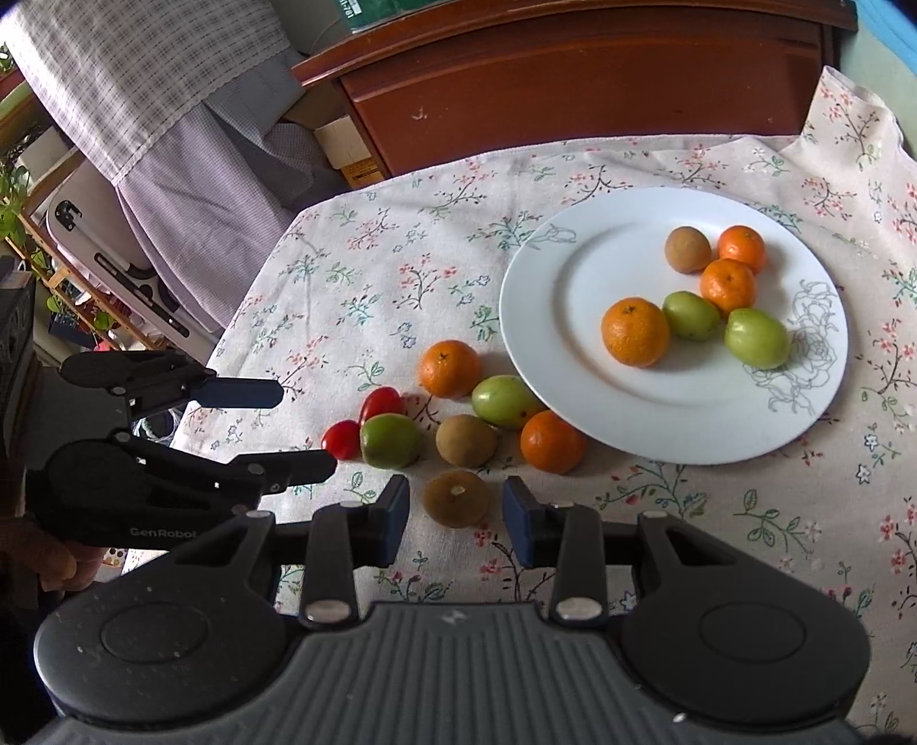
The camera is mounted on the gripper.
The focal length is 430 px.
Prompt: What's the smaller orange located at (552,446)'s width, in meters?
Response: From the image, the width of the smaller orange located at (552,446) is estimated at 0.03 m.

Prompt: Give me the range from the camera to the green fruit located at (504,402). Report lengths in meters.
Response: From the viewpoint of this photo, the green fruit located at (504,402) is 0.20 m away.

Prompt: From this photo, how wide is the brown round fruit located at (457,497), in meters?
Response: Measured across, the brown round fruit located at (457,497) comes to 0.03 m.

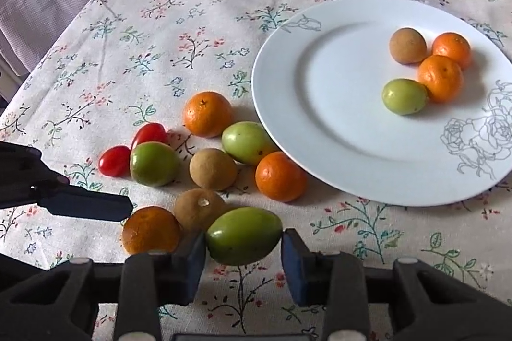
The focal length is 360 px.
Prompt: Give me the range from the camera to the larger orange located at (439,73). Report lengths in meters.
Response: From the viewpoint of this photo, the larger orange located at (439,73) is 0.20 m away.

